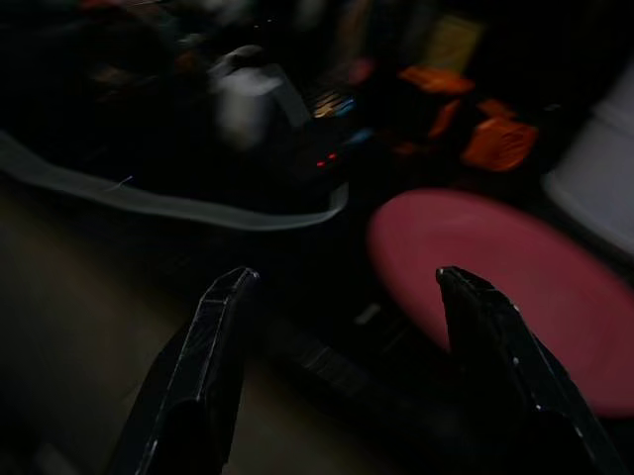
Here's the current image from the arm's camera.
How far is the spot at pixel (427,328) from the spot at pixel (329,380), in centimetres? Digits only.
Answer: 6.6
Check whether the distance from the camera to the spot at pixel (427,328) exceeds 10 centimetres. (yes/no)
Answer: Yes
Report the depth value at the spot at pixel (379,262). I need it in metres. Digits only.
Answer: 0.261
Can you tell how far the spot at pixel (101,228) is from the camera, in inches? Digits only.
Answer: 10.7
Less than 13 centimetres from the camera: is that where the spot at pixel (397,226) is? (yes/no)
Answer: No
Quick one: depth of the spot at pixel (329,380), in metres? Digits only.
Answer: 0.210
